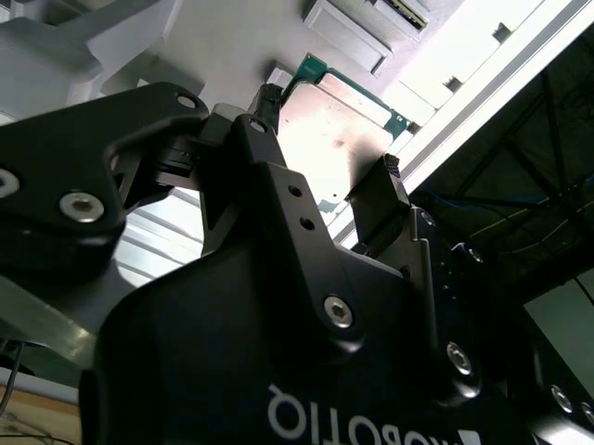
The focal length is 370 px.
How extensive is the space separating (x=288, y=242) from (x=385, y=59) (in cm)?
19.6

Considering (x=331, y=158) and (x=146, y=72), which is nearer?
(x=331, y=158)

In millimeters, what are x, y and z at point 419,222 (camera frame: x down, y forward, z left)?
(1, 122, -41)

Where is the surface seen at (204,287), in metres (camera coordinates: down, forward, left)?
(0.012, 0.069, 0.017)

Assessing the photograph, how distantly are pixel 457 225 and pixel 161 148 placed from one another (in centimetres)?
140.5

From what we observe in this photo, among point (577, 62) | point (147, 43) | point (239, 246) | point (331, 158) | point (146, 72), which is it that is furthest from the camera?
point (577, 62)

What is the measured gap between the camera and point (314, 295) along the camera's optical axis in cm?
6.8

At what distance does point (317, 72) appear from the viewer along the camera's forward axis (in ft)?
0.447

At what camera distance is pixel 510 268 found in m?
1.504

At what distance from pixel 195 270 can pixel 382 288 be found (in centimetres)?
4.7

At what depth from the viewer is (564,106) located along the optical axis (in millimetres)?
1061

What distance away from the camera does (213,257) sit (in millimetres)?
76

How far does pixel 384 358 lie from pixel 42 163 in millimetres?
76

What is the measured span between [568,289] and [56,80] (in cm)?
134.0

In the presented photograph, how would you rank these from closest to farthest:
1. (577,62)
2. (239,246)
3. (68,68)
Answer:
1. (239,246)
2. (68,68)
3. (577,62)

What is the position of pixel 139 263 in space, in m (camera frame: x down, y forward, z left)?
(0.044, 0.380, 0.161)

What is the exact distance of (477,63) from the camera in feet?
0.817

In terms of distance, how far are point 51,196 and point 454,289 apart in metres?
0.093

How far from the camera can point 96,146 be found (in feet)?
0.248

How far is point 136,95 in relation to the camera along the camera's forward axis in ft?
0.315

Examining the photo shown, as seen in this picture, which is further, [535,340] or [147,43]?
[147,43]

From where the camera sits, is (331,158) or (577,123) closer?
(331,158)

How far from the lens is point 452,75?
0.255 m
